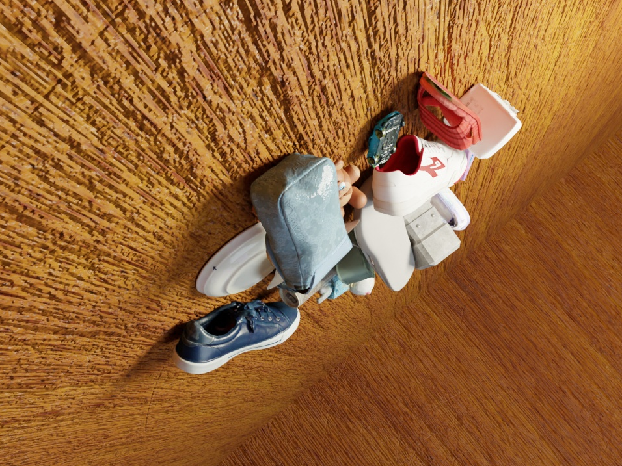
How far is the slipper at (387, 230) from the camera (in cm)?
112.6
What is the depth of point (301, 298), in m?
1.171
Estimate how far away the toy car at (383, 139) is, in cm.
90.3
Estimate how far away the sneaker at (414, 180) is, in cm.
103.4
